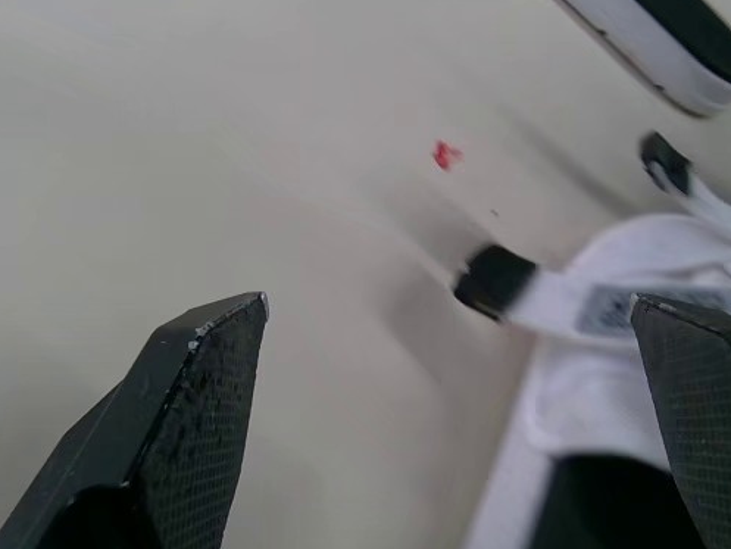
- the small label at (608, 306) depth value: 153 millimetres
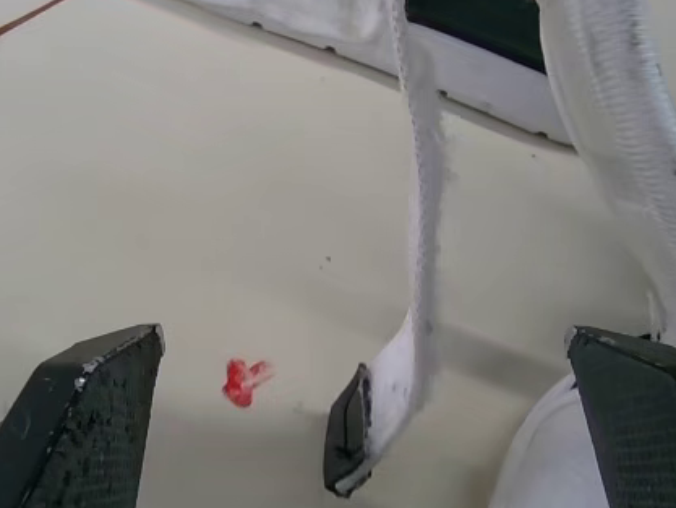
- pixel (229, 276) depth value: 164 millimetres
